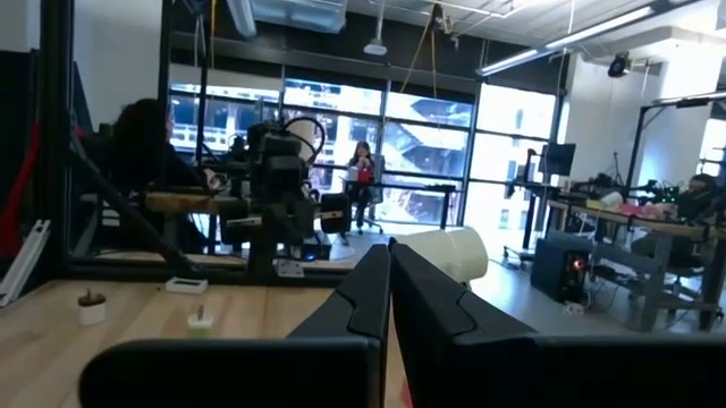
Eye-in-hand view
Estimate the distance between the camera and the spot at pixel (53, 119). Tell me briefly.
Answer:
Somewhere near 0.61 m.
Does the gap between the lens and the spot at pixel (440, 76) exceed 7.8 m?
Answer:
No
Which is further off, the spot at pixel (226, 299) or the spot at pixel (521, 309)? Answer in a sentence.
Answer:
The more distant is the spot at pixel (521, 309).
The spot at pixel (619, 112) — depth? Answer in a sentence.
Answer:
I'd estimate 4.10 m.
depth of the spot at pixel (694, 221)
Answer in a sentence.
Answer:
I'd estimate 2.66 m.
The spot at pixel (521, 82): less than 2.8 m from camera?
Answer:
No
